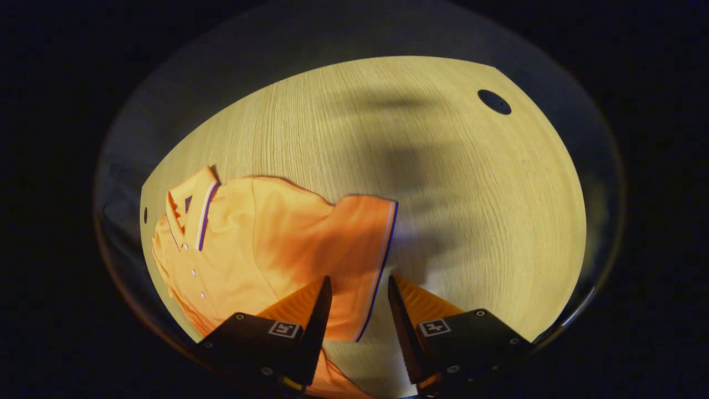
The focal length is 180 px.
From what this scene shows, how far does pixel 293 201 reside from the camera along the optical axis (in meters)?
0.160

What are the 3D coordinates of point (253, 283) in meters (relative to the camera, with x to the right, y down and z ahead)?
(-0.104, 0.092, 0.144)

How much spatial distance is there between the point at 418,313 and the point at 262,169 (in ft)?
0.668

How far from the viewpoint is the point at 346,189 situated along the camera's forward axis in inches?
6.17

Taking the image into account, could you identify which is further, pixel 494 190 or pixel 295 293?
pixel 494 190

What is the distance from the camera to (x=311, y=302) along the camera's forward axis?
0.101m

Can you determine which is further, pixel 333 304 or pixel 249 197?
pixel 249 197

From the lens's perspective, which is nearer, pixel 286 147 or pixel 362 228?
pixel 362 228

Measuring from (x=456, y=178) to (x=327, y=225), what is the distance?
0.420 feet

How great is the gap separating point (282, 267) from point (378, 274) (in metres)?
0.090

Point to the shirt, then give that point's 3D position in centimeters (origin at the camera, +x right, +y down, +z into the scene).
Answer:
(260, 244), at (-9.3, 4.4, 15.2)

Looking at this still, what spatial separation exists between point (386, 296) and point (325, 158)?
0.512 feet

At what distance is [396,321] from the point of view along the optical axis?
92 millimetres

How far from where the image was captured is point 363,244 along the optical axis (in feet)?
0.477

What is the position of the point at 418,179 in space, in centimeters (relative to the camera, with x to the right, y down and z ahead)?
(5.6, -2.5, 15.0)

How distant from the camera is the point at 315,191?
6.34 inches

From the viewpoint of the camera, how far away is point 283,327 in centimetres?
6.2

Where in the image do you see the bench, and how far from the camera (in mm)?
(443, 166), 148 mm

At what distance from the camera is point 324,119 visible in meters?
0.175
